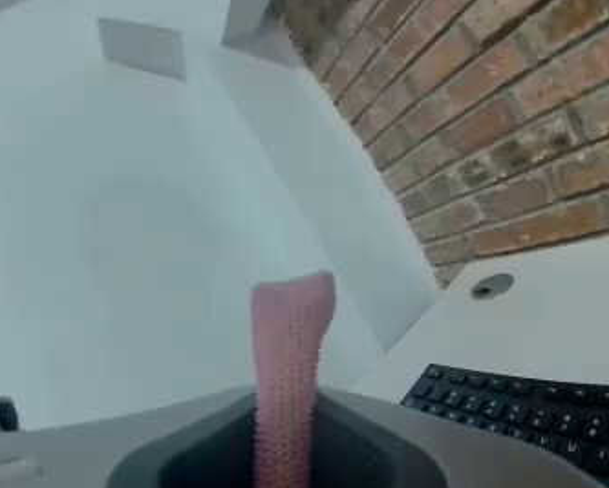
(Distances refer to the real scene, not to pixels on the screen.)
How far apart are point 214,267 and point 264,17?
0.62m

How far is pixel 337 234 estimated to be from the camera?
538mm

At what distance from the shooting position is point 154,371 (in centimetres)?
48.0

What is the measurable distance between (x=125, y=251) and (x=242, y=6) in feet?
1.84

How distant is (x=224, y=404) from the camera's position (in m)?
0.08

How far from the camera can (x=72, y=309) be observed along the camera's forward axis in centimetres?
44.1

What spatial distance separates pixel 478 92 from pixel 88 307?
2.555 ft

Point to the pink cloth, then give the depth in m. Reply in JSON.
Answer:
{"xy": [291, 395], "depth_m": 0.077}

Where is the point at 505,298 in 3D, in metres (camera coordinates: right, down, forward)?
(0.270, 0.071, 0.323)

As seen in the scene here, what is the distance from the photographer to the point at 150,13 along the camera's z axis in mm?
474

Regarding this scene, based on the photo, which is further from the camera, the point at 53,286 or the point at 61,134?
the point at 61,134

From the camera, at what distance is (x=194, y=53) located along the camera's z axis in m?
0.53

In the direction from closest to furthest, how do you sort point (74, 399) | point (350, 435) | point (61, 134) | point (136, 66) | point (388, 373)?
point (350, 435) → point (388, 373) → point (74, 399) → point (61, 134) → point (136, 66)

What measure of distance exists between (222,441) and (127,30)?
79.4 centimetres

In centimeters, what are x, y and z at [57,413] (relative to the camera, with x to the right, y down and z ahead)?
(-49.9, 34.5, 38.2)

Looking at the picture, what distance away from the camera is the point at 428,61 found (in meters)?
0.38

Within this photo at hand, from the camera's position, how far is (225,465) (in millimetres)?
66

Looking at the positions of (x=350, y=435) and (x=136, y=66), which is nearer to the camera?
(x=350, y=435)
